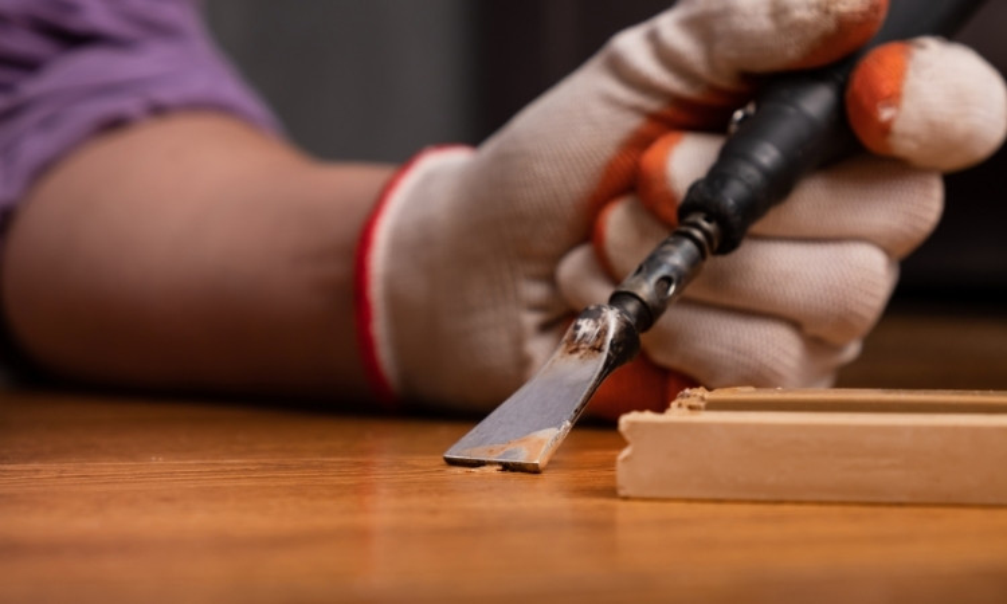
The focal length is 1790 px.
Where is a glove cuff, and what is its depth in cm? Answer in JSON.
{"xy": [377, 269], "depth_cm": 50.5}
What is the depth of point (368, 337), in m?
0.505
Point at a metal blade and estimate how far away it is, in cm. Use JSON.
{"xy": [551, 396], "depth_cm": 37.7}
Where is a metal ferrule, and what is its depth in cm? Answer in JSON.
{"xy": [666, 271], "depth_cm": 39.1}
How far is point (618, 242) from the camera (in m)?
0.445
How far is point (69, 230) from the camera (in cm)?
59.2
